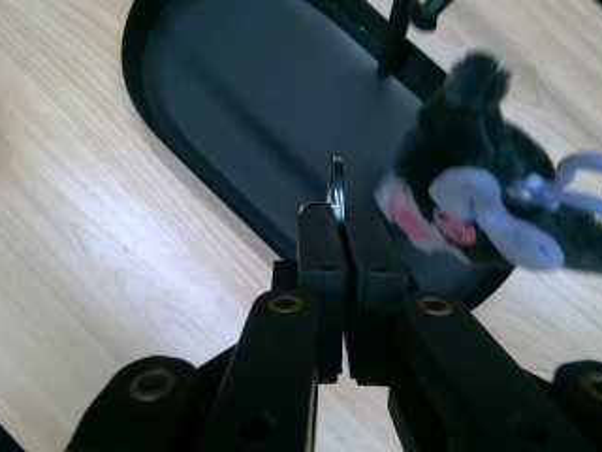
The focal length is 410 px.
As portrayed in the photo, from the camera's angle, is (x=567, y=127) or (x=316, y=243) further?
(x=567, y=127)

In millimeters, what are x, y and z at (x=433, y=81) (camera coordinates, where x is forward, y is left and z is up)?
(272, -88, 96)

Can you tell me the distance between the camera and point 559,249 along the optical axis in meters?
0.128

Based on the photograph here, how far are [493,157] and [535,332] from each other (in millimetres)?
187

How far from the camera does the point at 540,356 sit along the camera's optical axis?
0.271 m

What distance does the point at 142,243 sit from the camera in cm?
29.1

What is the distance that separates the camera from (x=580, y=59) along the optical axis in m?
0.278

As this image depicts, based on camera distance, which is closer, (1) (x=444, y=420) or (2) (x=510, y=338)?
(1) (x=444, y=420)

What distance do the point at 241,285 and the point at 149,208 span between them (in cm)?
8.6

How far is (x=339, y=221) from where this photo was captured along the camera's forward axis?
10.9 cm

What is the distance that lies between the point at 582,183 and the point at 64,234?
0.365m

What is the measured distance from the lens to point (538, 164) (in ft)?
0.441

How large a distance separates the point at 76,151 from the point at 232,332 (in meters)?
0.173

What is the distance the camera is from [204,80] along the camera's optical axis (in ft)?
0.956

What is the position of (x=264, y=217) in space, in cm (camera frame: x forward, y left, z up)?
(28.5, 2.5, 0.6)

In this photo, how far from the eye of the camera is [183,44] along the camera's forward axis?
0.962 feet

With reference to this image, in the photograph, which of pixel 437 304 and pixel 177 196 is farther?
pixel 177 196

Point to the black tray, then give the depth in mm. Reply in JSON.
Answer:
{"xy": [215, 85], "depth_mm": 291}
